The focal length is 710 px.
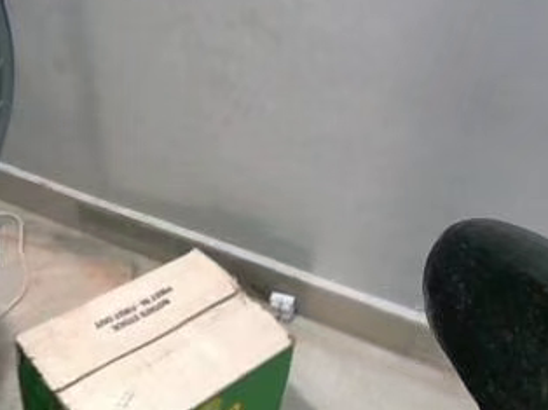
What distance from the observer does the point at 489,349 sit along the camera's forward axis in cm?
9.1

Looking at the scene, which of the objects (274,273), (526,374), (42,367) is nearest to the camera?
(526,374)

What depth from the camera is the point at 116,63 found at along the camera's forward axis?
0.94 metres

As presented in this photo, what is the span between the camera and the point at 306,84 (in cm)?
86.0

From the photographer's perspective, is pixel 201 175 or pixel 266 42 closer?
pixel 266 42

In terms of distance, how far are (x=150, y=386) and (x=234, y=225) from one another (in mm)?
319

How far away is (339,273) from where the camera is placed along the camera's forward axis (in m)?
1.02

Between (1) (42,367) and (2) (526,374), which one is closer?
(2) (526,374)

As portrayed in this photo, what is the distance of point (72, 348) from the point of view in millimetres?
810

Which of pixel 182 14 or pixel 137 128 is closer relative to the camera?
pixel 182 14

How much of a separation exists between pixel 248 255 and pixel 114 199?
238mm

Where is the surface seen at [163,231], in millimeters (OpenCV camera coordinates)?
(-173, 42, 1092)

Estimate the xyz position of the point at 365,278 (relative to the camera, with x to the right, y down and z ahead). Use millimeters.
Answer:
(124, 103, 1012)

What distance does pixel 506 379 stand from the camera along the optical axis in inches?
3.41

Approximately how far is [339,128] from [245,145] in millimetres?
135

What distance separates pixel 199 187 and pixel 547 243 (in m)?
0.95

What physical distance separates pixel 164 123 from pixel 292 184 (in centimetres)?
19.5

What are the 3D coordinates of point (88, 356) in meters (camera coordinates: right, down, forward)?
(-0.216, 0.178, 0.804)

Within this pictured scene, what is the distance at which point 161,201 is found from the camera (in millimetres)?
1075

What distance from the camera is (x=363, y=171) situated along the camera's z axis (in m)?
0.90

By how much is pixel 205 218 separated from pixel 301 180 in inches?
7.28

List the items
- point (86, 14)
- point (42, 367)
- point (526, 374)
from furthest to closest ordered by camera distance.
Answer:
1. point (86, 14)
2. point (42, 367)
3. point (526, 374)

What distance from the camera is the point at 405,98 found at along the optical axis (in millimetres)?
829
